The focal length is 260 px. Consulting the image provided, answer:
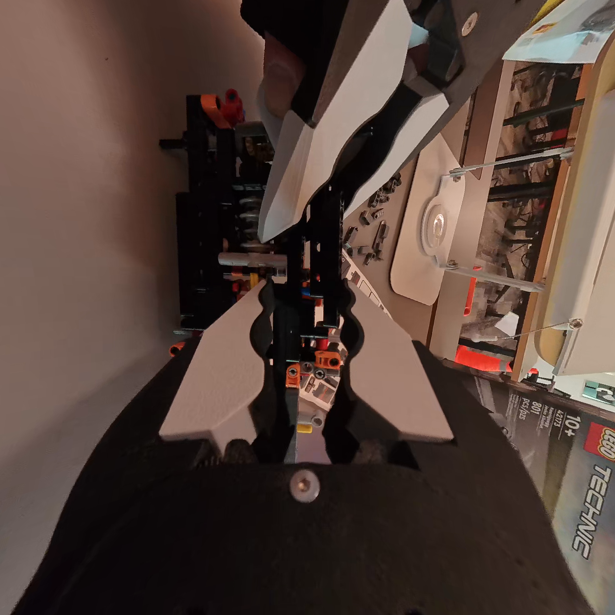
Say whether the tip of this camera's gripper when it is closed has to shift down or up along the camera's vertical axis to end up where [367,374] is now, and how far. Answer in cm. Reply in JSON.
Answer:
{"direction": "down", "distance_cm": 3.5}

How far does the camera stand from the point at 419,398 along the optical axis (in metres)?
0.071

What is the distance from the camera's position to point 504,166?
63.71 inches

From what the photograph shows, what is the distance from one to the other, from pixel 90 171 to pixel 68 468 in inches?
6.59

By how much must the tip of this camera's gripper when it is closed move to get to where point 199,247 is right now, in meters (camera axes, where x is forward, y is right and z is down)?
(-0.003, -0.063, -0.020)

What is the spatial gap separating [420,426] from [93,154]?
0.189 metres

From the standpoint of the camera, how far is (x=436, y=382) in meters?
0.076

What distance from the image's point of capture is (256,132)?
0.134 meters

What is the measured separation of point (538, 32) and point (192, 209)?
43.7cm

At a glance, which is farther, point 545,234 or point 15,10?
point 545,234

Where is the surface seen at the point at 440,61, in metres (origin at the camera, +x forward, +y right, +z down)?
(0.108, 0.055, -0.103)

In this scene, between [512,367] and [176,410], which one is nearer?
[176,410]

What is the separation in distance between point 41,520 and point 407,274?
40.6 centimetres

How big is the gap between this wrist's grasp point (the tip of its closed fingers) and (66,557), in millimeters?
130

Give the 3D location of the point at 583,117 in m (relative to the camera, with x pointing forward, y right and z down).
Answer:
(0.227, 0.243, -0.168)

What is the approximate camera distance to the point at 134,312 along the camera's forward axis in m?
0.158

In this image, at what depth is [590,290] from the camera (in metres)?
0.256

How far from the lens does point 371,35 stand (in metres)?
0.079

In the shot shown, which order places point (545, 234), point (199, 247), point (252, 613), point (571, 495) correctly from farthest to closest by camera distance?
point (545, 234), point (571, 495), point (199, 247), point (252, 613)

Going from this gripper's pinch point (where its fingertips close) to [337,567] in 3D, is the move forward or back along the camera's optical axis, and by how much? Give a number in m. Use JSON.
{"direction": "back", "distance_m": 0.112}

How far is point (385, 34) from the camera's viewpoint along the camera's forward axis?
0.265 feet

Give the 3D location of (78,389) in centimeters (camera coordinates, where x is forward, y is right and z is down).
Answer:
(14.7, -13.0, 4.7)

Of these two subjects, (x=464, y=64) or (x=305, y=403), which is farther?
(x=305, y=403)

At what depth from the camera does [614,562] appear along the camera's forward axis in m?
0.314

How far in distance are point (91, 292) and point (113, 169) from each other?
0.068 m

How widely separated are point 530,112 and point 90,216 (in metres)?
1.783

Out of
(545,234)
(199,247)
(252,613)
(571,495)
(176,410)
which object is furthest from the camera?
(545,234)
